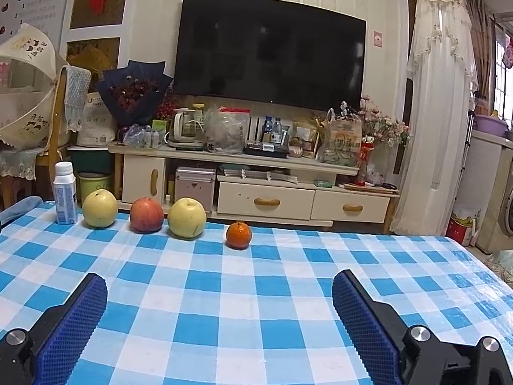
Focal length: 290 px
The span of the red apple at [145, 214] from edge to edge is 72 millimeters.
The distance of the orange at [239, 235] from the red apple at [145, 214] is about 195 millimeters.
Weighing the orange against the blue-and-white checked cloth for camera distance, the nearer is the blue-and-white checked cloth.
